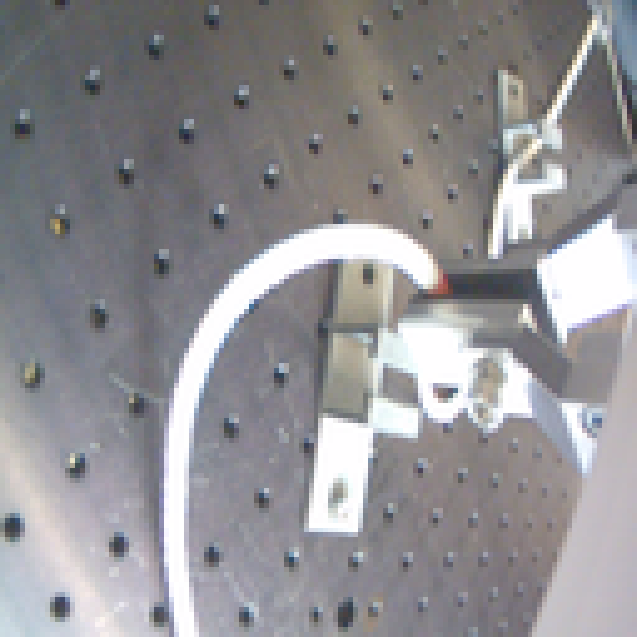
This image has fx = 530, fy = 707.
- Roughly how much farther back than the clip at column 365, row 405 is the surface at column 554, row 485? Measure in cm. Reply in plain English.
- 15.2 centimeters more distance.
- Roughly how much farther back than the surface at column 111, row 390 is the surface at column 286, row 231? Measure in cm. Reply in plain English.
- 4.2 centimeters more distance.
- Roughly how much farther back than the surface at column 241, row 131 is the surface at column 355, row 216? Measure in cm. Reply in plain English.
- 3.5 centimeters more distance.
- the depth at the surface at column 320, row 161? Measure in cm. Reply in plain English.
- Approximately 20.7 centimeters.
- Give an estimate of the distance between the surface at column 355, row 216 and the surface at column 554, row 485. Measure in cm. Reply in plain English.
- It comes to 22.6 centimeters.
- The clip at column 365, row 405 and the surface at column 320, row 161: distance? Measure in cm. Reply in plain English.
- Close to 7.5 centimeters.
